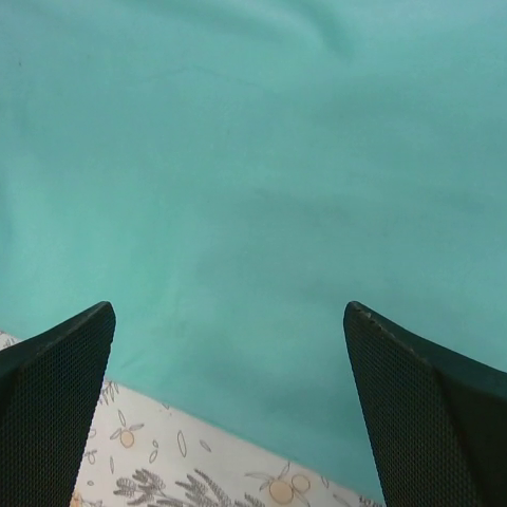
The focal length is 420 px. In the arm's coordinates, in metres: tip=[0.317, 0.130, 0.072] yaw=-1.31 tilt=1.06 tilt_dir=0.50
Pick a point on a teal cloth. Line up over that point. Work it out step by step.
Teal cloth: at (227, 169)
Spot straight below the gripper: (276, 313)
Offset right in the picture ≈ -0.025 m
Offset up in the picture ≈ 0.076 m
Picture right, in the arm's axes = (cos(yaw), sin(yaw)) = (cos(-1.31), sin(-1.31)) = (0.258, -0.966)
Picture up, in the arm's axes = (-sin(yaw), cos(yaw)) = (0.966, 0.258)
Move = offset right × picture right + offset up × picture up = -0.025 × (0.258, -0.966) + 0.076 × (0.966, 0.258) = (0.067, 0.044) m
New position = tip + move = (0.317, 0.130) + (0.067, 0.044) = (0.384, 0.174) m
Distance to move = √(0.067² + 0.044²) = 0.080 m
Lined up to begin with (within 0.02 m)? 0.080 ≥ 0.02, so no
